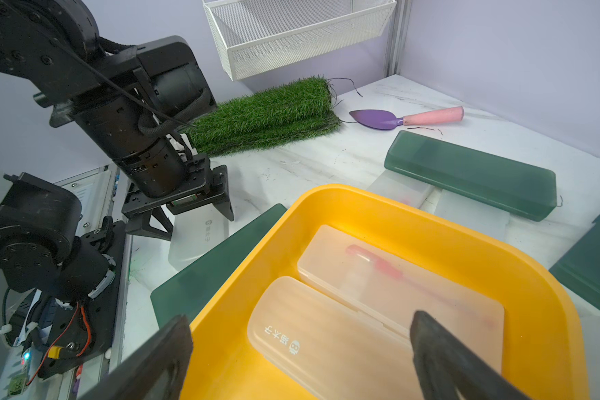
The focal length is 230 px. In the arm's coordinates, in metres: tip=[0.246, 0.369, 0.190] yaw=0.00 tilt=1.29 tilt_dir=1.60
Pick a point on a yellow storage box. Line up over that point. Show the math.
Yellow storage box: at (231, 374)
Going straight down, the gripper lands at: (315, 395)
Gap right in the picture ~ -0.081 m
Gap up in the picture ~ 0.018 m
Picture right, in the arm's axes = (cos(yaw), sin(yaw)) = (cos(0.00), sin(0.00)) = (1.000, 0.000)
Picture up, in the arm's axes = (-sin(yaw), cos(yaw)) = (0.000, 1.000)
Move = gap right * picture right + gap up * picture up = -0.081 * (1.000, 0.000) + 0.018 * (0.000, 1.000) = (-0.081, 0.018) m
Goal = tip + move = (0.246, 0.369) + (-0.081, 0.018) = (0.165, 0.387) m
Length of the move = sqrt((-0.081)**2 + 0.018**2) = 0.083 m
Already lined up (within 0.02 m)? 0.083 >= 0.02, so no
